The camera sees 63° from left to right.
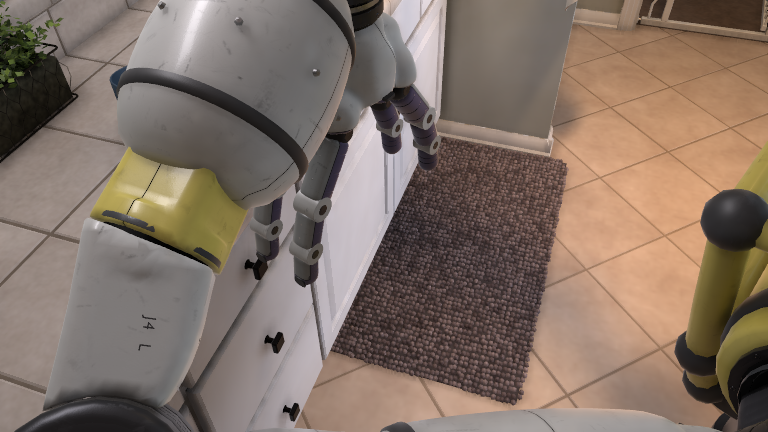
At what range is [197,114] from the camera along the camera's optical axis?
38.8 cm

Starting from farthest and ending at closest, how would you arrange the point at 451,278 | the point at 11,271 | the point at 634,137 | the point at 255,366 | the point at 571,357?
the point at 634,137 → the point at 451,278 → the point at 571,357 → the point at 255,366 → the point at 11,271

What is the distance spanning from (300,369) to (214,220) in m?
1.021

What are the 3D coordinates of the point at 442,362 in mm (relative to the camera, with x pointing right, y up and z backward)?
(153, -383, -1645)

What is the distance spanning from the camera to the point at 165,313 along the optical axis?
1.253 feet

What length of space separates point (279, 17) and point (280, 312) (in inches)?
33.47

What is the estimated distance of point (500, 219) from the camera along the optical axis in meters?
2.021

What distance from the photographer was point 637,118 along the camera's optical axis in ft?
7.883

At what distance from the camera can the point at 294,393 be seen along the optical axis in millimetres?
1376

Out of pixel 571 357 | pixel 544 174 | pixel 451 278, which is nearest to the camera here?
pixel 571 357

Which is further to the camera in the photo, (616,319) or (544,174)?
(544,174)

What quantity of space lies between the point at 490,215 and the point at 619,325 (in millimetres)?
523

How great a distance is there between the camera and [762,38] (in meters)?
2.780

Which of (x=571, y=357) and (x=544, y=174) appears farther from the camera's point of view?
(x=544, y=174)

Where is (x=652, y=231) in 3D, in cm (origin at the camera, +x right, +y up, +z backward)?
(84.6, -4.9, -198.2)

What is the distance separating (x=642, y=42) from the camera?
9.188 feet

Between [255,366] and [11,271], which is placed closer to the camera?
[11,271]

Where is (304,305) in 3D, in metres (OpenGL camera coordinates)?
(-0.166, -0.187, -1.311)

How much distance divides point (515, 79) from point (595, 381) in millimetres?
1006

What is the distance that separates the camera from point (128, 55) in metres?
1.226

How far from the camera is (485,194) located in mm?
2103

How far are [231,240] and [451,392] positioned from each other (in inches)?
49.65

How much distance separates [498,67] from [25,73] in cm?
145.3
